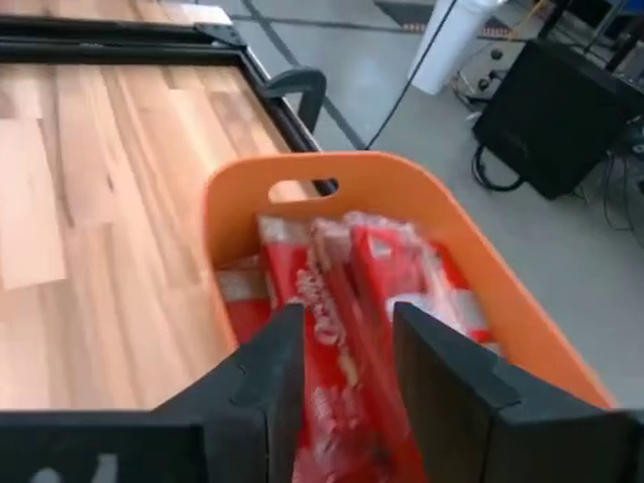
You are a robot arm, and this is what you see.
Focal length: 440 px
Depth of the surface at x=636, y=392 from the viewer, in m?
1.538 m from the camera.
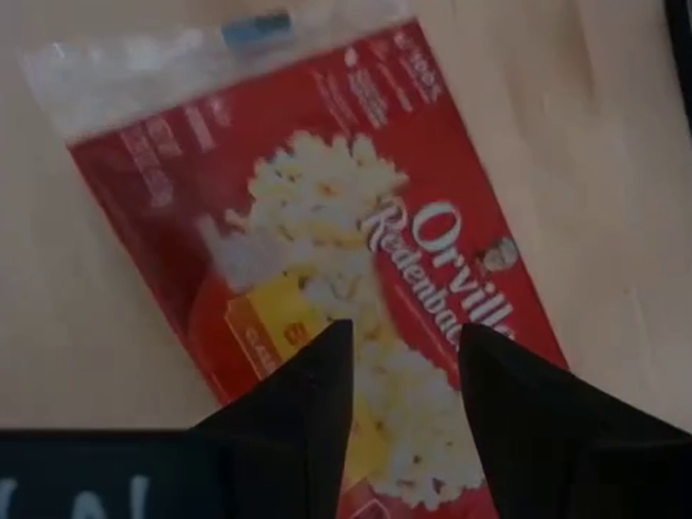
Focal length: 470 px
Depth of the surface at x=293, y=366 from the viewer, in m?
0.080 m from the camera.
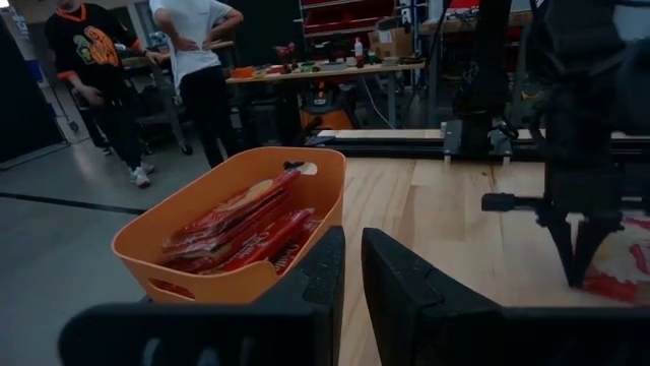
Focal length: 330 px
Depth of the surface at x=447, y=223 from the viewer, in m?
0.499 m from the camera.
